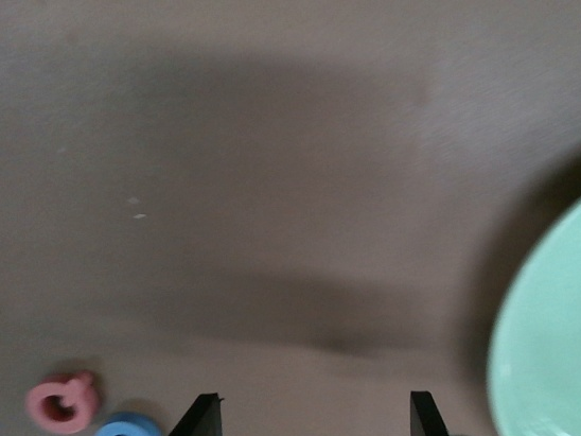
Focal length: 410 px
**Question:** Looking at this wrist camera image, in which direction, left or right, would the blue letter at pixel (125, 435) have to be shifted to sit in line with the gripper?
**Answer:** right

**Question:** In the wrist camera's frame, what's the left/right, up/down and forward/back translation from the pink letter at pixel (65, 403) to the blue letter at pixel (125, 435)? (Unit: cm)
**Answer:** right by 2.8 / down by 1.9 / forward by 0.7

